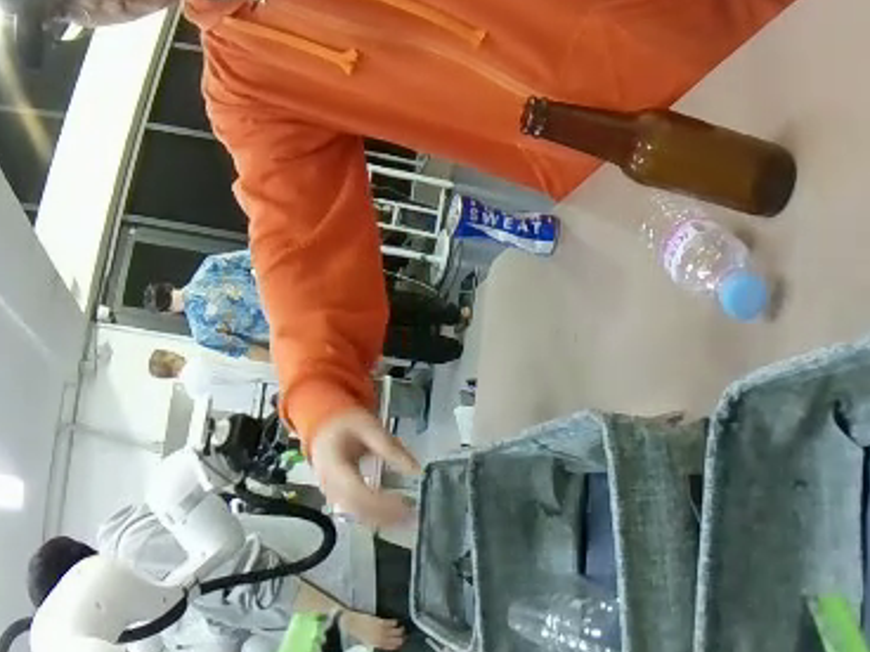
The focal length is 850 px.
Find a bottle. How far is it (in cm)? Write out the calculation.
Position in the image: (682, 154)
Edge pixels: (526, 112), (793, 185)
Apparent size = √((793 - 526)² + (185 - 112)²) = 277 px
Real size ≈ 19.1 cm
Distance from the camera = focal length · real size / apparent size = 850 · 19.1 / 277 = 58.6 cm
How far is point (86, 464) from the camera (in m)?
5.177
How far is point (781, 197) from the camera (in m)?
0.574
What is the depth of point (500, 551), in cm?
79.5
